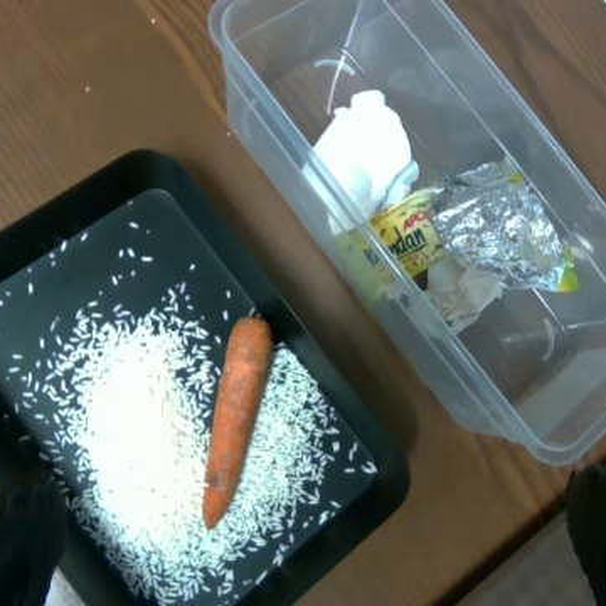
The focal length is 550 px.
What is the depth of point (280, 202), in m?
0.39
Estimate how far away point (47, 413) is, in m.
0.34
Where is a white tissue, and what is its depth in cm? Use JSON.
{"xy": [362, 145], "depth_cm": 37.7}
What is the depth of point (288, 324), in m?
0.35
